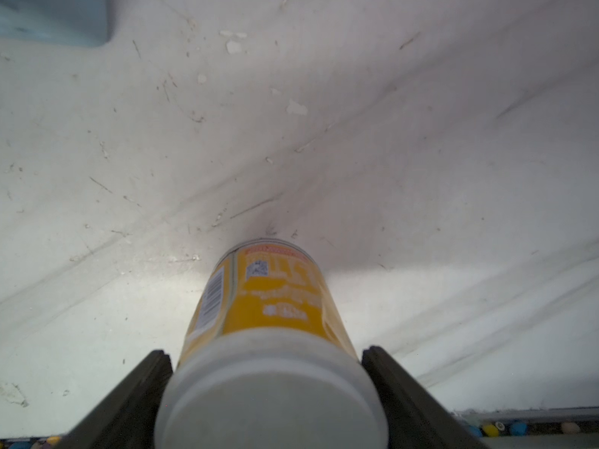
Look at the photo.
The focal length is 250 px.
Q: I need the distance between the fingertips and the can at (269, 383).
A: around 3.3 centimetres
